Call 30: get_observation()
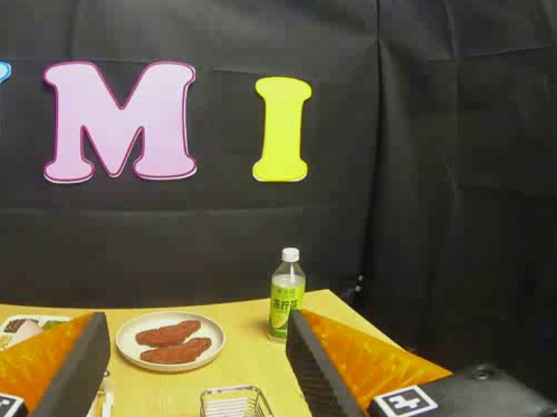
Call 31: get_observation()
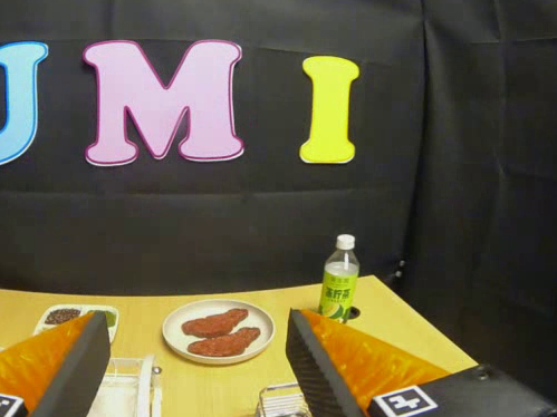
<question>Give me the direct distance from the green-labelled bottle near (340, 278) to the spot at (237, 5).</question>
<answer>approximately 67.8 centimetres</answer>
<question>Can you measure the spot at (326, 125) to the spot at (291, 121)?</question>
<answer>approximately 9.5 centimetres</answer>
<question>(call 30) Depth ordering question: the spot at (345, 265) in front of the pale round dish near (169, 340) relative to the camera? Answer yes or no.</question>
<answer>no</answer>
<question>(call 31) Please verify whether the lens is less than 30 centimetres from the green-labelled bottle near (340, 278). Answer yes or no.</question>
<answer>no</answer>
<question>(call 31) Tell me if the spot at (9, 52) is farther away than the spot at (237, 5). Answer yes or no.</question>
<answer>no</answer>
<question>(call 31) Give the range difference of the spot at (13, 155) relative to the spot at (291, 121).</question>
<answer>approximately -22.4 centimetres</answer>
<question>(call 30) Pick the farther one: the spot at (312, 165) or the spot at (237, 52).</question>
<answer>the spot at (312, 165)</answer>
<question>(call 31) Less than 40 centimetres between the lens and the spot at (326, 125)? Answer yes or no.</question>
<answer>no</answer>
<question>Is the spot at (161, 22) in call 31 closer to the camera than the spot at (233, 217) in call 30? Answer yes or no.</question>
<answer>yes</answer>
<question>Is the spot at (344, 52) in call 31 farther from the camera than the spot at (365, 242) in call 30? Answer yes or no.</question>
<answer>no</answer>
